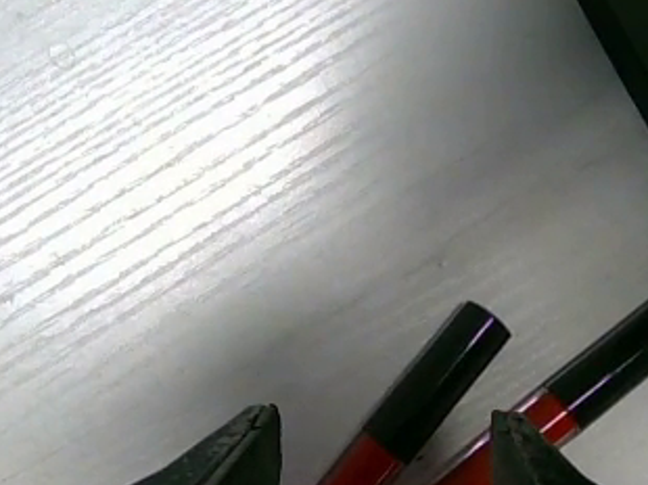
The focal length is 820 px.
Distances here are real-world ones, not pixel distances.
**Question:** How much is the distance from the spot at pixel column 17, row 93 to the spot at pixel column 159, row 178? Tell me briefly.
**Answer:** They're about 1.3 inches apart.

**Question:** Report the depth value at the spot at pixel column 159, row 178. Tell me briefly.
**Answer:** Approximately 7.3 inches.

**Question:** Say the depth of the spot at pixel column 67, row 389. Tell me briefly.
**Answer:** It's 7.3 inches away.

